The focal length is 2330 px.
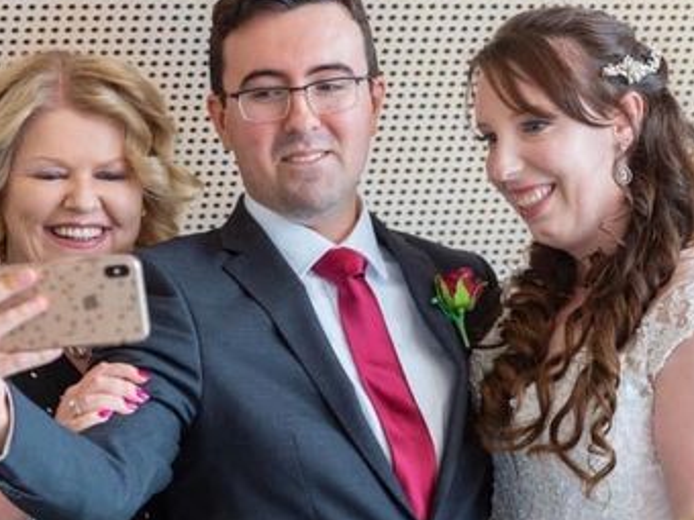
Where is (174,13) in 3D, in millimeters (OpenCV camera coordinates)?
(-306, -439, 4126)

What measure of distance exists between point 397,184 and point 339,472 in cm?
115

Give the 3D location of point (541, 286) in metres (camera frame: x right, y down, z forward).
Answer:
(0.31, 0.04, 3.68)

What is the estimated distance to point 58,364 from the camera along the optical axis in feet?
12.1

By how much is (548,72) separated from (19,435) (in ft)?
3.43

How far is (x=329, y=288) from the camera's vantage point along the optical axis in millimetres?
3621

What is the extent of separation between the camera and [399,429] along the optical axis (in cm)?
353

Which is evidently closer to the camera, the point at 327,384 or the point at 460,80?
the point at 327,384

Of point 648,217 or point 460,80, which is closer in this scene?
point 648,217

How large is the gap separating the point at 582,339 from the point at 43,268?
1026mm

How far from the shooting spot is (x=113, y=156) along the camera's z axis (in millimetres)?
3796

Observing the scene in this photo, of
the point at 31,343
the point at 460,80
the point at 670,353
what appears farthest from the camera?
the point at 460,80

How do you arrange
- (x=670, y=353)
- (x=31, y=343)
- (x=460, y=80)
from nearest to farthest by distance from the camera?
1. (x=31, y=343)
2. (x=670, y=353)
3. (x=460, y=80)

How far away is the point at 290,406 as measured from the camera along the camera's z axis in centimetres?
345

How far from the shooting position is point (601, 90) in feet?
11.5

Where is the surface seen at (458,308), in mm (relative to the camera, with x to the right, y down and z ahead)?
(176, 77, 3681)

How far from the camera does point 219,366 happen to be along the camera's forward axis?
342cm

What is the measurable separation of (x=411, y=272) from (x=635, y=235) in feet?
1.25

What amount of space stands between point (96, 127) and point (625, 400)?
988 mm

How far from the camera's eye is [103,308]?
281 cm

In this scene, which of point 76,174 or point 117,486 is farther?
point 76,174

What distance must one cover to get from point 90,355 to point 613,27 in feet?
3.16

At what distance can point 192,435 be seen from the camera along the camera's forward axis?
3438mm
